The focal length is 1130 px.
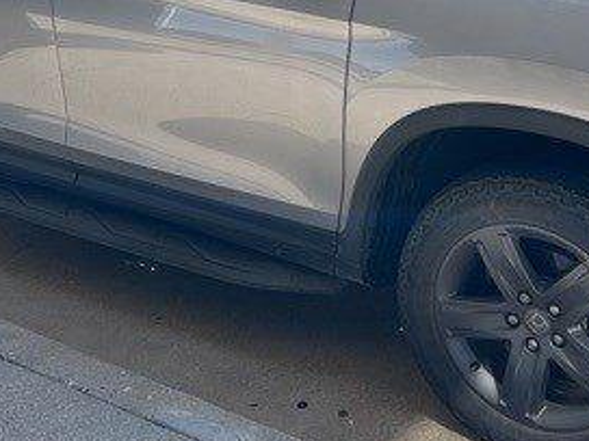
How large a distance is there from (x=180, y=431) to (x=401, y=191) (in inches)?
33.0

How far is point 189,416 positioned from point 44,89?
1.16 meters

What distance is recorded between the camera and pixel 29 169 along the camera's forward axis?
377 cm

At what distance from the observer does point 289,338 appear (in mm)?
3648

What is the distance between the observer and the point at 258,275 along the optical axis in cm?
319

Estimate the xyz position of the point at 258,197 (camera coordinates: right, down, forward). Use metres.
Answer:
(-0.10, -0.06, 3.13)

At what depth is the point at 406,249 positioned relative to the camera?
2.92 metres

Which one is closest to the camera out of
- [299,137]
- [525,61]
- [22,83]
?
[525,61]

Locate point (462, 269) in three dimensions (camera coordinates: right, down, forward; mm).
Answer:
(418, 120, 2830)

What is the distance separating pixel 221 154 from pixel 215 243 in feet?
1.00

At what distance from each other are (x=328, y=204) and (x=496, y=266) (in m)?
0.49

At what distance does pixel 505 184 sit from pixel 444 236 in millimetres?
213

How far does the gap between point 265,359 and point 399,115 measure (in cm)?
110

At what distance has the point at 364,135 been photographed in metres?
2.81

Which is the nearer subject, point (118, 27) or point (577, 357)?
point (577, 357)

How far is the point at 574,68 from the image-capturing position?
2.42m

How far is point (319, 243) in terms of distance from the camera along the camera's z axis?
10.1 feet

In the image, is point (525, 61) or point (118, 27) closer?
point (525, 61)

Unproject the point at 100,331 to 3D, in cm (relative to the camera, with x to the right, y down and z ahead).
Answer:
(-62, 36, 375)

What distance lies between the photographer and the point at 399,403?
3.24 metres

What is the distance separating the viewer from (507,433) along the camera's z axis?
288 centimetres

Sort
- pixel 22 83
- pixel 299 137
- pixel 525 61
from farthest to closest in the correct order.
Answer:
pixel 22 83
pixel 299 137
pixel 525 61

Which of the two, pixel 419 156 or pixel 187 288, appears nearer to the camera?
pixel 419 156
